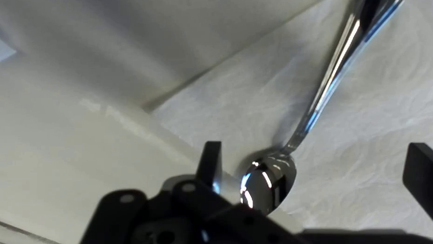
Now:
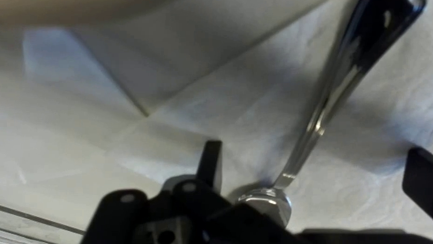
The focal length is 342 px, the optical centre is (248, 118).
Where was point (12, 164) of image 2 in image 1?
out of view
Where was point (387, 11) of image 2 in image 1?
moved
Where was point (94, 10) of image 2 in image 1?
out of view
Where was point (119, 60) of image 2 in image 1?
out of view
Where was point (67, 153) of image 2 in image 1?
out of view
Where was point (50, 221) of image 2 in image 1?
out of view
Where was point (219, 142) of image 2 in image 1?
on the gripper
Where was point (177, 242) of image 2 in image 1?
on the gripper
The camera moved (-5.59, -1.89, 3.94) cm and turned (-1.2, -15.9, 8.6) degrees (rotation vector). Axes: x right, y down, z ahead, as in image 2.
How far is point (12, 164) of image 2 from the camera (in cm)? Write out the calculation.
Same point in image 1: out of view, so can't triangulate
Estimated depth ≈ 18.2 cm
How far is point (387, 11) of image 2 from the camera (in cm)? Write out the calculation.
Same point in image 1: it moved, so can't triangulate
Estimated depth ≈ 10.4 cm
